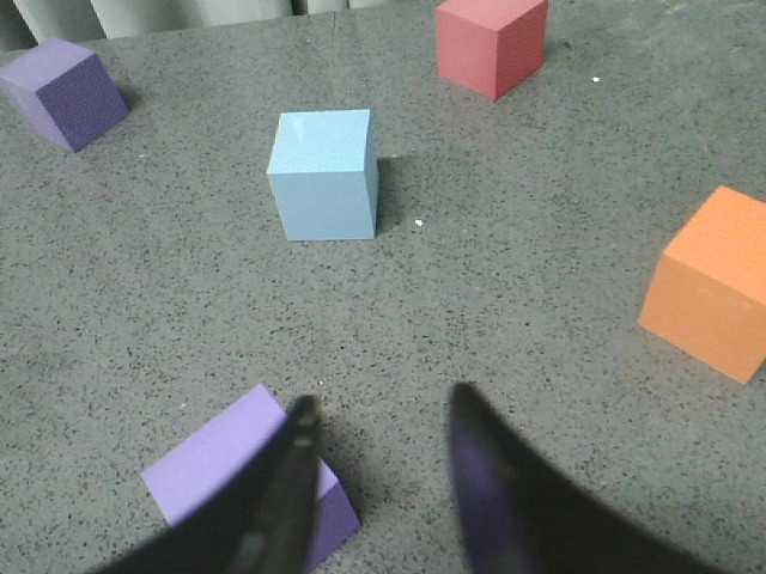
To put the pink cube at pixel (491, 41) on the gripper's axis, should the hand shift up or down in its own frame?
up
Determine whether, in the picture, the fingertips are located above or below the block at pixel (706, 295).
below
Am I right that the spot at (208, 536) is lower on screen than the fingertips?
yes
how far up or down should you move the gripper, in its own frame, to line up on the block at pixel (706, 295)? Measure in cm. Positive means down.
3.8
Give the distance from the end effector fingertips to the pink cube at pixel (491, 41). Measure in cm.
39.0
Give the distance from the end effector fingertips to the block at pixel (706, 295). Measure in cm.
22.6
